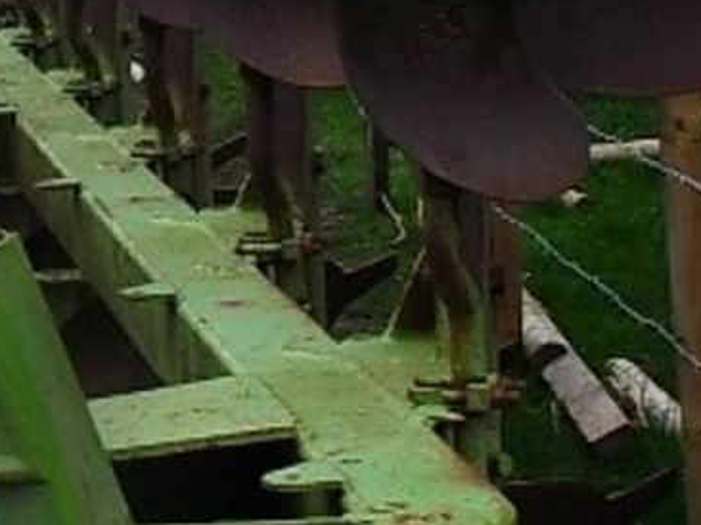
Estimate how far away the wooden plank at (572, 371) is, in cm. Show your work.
Edges: (520, 308), (627, 442)
Actual size ≈ 40.4 cm
Size in the image = √((627 - 520)² + (442 - 308)²) = 171 px
Focal length ≈ 2460 px
Depth = focal length × actual size / size in the image = 2460 × 40.4 / 171 = 581.2 cm
